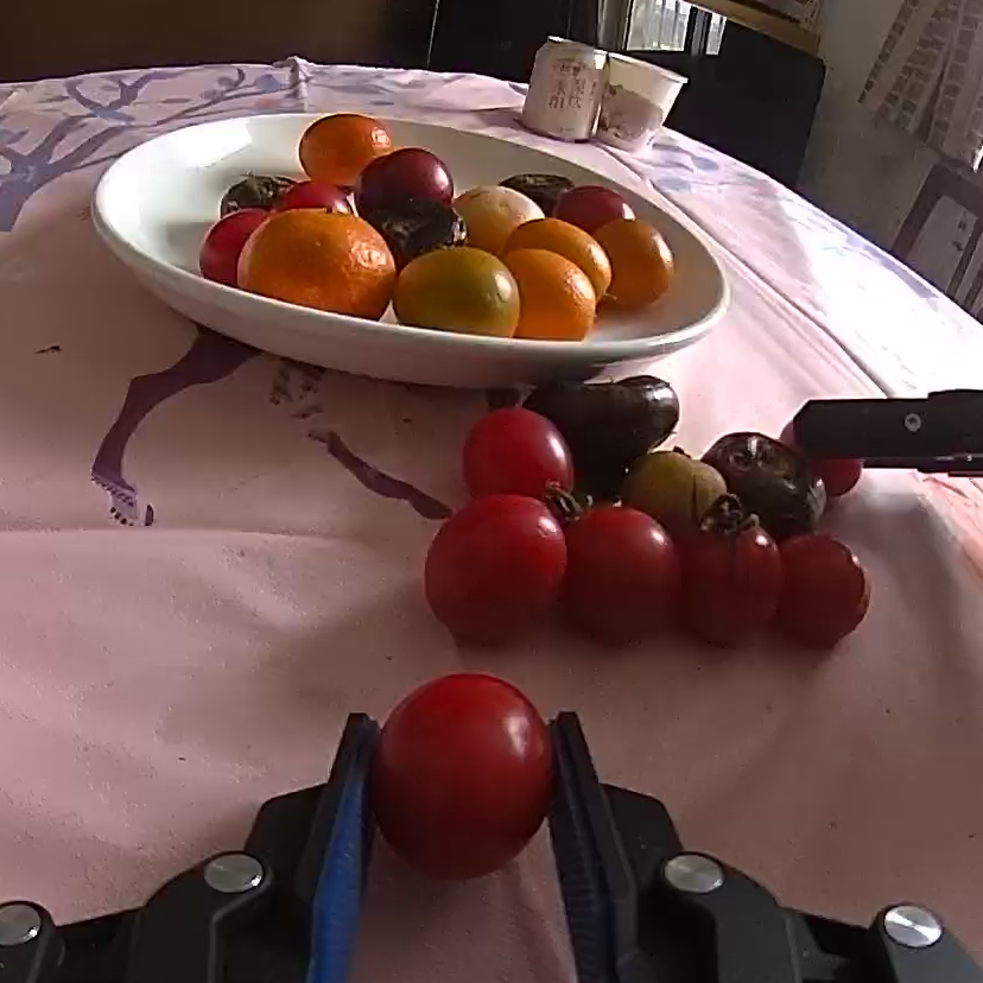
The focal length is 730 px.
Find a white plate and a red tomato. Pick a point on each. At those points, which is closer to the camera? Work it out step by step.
White plate: pixel (157, 201), depth ≈ 26.0 cm
Red tomato: pixel (460, 774), depth ≈ 10.1 cm
Comparison: 10.1 < 26.0
Answer: red tomato
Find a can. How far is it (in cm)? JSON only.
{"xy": [565, 78], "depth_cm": 52.3}
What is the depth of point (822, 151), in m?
1.45
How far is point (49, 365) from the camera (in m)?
0.20
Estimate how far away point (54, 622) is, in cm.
14.0
